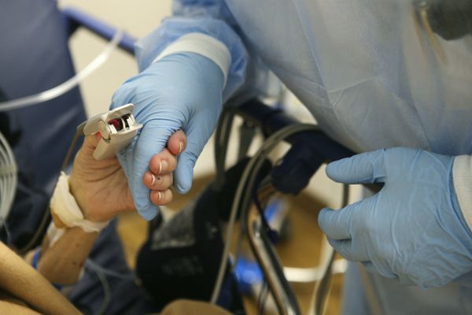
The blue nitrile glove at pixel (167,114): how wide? 109 mm.
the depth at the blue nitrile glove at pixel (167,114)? 807 mm.
